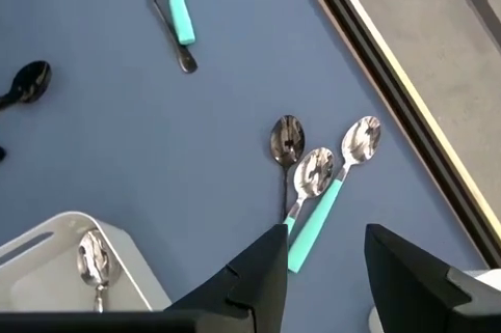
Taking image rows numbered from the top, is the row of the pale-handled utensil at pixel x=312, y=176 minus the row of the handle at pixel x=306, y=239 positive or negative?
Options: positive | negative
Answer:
negative
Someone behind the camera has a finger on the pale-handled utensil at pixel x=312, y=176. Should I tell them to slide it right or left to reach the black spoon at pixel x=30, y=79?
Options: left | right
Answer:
left
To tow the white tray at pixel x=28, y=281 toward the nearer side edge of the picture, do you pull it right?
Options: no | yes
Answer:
no
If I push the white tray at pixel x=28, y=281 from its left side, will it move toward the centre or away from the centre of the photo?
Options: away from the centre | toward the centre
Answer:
toward the centre
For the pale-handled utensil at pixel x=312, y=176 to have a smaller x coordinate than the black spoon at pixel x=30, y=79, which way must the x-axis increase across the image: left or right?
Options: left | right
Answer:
left
